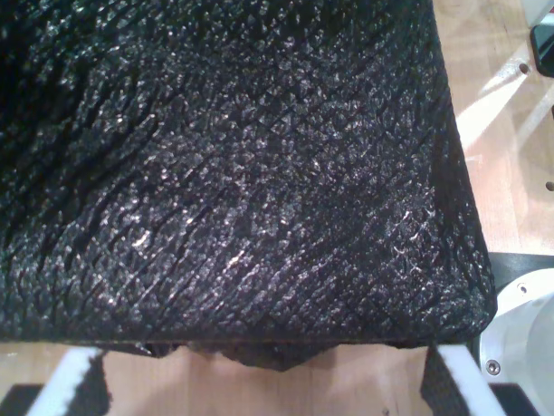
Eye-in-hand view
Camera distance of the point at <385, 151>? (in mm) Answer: 268 mm.
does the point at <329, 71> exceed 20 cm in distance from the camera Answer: Yep.
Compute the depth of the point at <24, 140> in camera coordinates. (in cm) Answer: 24.1 cm.
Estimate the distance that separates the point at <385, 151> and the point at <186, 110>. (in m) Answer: 0.097 m.
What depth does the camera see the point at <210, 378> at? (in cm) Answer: 30.7 cm.
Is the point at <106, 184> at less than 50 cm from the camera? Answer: Yep.
